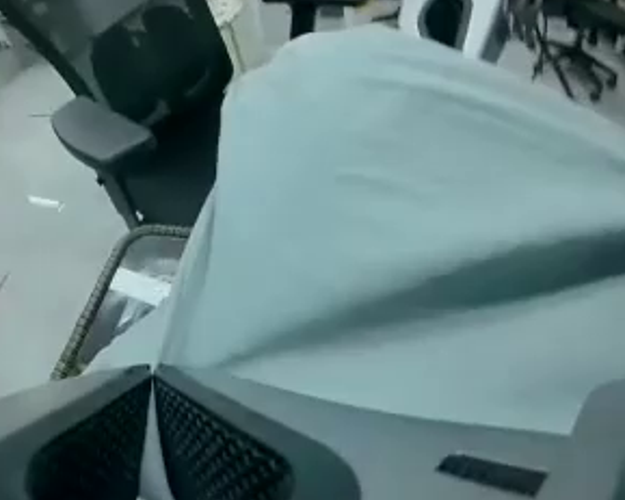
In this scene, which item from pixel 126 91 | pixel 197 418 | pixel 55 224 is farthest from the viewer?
pixel 55 224

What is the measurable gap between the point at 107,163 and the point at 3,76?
12.237 ft

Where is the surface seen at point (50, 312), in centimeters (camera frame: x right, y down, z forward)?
(-89.0, 26.3, 90.0)

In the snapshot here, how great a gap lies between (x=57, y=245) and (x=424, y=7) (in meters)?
1.404

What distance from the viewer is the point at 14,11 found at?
337 millimetres

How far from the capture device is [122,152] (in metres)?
0.307

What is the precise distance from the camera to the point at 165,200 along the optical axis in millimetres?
629

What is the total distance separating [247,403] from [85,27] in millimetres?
767

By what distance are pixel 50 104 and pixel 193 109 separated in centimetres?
189.1

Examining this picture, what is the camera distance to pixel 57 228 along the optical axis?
43.49 inches

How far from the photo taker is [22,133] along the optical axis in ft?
4.903

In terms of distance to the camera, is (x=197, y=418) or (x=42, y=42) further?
(x=42, y=42)

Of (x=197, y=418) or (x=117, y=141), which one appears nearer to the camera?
(x=197, y=418)

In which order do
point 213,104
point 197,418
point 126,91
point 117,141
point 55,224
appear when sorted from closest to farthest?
point 197,418 < point 117,141 < point 126,91 < point 213,104 < point 55,224

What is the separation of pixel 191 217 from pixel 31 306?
870 mm

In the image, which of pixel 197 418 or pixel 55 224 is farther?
pixel 55 224

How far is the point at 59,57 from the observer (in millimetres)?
452

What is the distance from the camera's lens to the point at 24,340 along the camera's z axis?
2.703ft

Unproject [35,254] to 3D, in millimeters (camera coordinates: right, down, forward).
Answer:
(-1113, 52, 1017)

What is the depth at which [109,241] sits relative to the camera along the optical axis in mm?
1098

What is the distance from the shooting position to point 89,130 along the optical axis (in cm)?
32.6

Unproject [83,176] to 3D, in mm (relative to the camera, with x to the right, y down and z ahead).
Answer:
(-1091, -356, 1290)

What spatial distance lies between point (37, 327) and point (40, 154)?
46.66 inches
